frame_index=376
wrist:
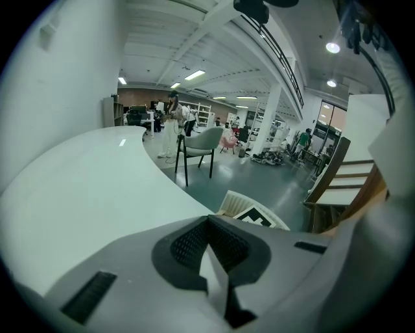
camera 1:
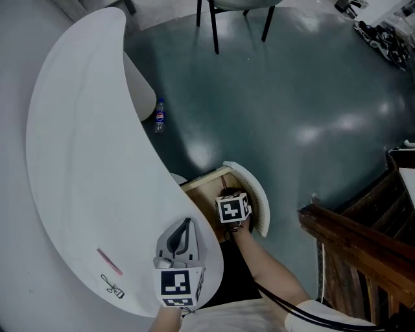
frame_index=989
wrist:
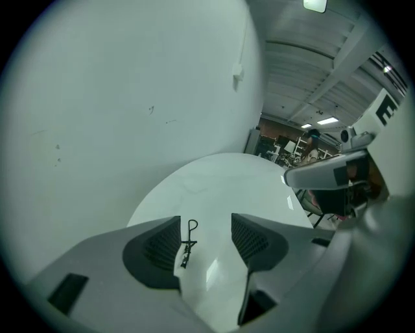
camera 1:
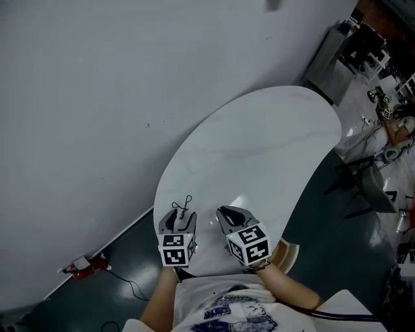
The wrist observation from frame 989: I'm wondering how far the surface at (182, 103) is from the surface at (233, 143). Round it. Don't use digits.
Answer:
Seventy-five centimetres.
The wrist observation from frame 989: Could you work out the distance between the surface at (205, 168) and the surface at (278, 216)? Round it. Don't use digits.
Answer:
Thirty-four centimetres.
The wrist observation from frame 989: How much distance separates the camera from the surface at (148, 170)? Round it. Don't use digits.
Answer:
Thirty-one centimetres.
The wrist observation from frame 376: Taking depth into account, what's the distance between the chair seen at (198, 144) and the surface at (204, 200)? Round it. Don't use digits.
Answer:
Sixty-five centimetres.
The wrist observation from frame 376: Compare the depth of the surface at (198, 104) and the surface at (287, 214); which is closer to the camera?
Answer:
The surface at (287, 214).
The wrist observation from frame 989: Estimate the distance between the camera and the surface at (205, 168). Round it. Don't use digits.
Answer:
Forty-five centimetres.
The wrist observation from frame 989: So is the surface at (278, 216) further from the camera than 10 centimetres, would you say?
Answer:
Yep.
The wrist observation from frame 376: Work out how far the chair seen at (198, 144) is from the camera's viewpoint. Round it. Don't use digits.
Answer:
One hundred five centimetres.
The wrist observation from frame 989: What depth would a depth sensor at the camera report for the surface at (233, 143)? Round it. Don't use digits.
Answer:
Ninety-six centimetres.
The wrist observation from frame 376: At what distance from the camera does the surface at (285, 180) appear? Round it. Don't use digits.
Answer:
Two hundred three centimetres.
